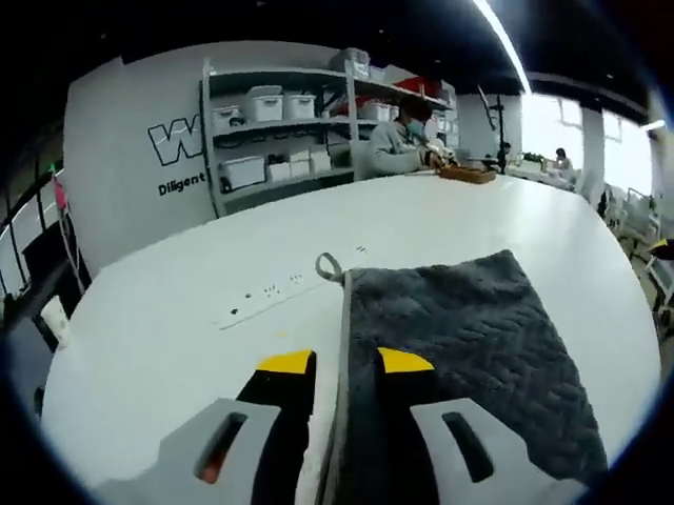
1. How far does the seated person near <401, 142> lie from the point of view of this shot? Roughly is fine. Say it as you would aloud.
one thousand two hundred ninety-six millimetres
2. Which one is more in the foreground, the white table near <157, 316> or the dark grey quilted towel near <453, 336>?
the dark grey quilted towel
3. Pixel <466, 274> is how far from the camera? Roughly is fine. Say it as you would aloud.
two hundred four millimetres
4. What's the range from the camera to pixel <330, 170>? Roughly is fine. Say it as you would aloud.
two thousand three hundred nineteen millimetres
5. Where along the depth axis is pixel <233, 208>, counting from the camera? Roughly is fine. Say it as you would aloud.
two thousand one hundred sixty-seven millimetres
